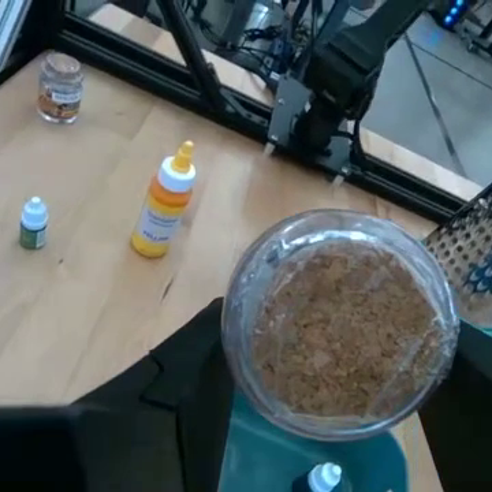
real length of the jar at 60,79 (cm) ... 6.7
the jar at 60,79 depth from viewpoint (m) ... 0.433
